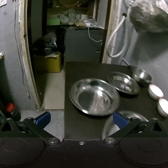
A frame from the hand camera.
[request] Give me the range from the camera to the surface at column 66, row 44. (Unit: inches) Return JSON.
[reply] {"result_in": 42.0}
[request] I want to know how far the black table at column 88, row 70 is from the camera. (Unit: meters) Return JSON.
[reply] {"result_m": 0.490}
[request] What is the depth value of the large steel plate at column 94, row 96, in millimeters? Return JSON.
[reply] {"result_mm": 340}
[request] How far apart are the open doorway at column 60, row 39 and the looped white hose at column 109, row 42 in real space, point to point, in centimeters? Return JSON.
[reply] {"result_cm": 122.5}
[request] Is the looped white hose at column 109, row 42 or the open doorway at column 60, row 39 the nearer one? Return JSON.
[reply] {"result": "looped white hose"}
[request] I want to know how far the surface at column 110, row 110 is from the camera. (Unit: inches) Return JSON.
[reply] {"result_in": 10.9}
